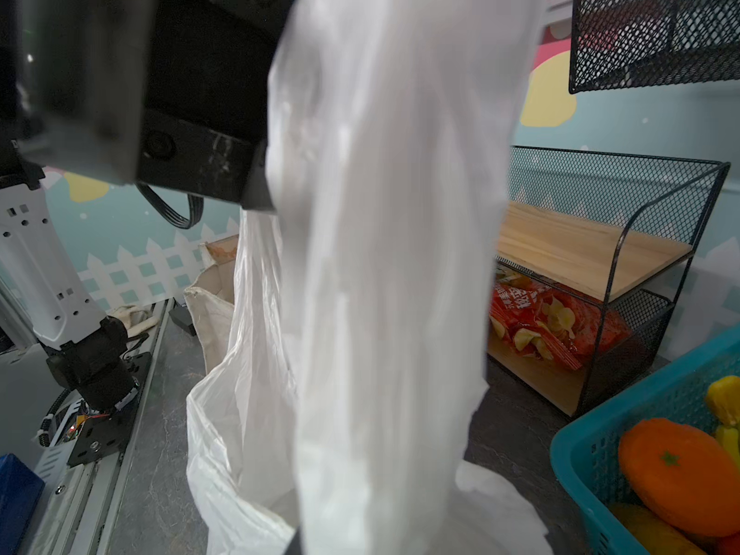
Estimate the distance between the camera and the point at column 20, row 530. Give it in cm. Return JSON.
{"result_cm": 34.5}
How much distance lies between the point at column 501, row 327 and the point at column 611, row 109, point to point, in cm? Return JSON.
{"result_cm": 34.1}
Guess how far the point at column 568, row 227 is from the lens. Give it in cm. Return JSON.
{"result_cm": 43.0}
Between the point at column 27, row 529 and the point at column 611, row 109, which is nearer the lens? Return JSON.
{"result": "point at column 27, row 529"}
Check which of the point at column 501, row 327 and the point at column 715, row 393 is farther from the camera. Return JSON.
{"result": "point at column 501, row 327"}
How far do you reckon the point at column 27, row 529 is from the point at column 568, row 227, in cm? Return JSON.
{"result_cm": 74.9}
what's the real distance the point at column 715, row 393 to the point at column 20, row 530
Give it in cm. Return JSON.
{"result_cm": 71.6}
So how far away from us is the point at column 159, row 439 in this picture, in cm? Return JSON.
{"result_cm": 43.1}
